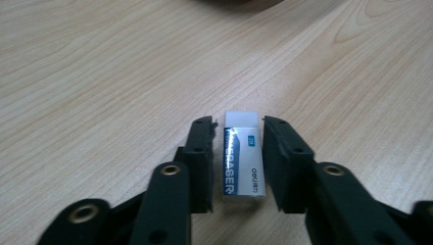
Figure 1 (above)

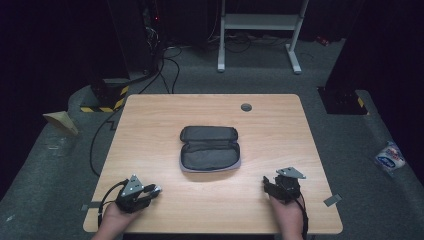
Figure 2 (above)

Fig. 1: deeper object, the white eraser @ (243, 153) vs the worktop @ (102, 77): the worktop
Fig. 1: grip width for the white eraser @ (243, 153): 1.5 cm
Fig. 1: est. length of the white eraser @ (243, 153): 3.7 cm
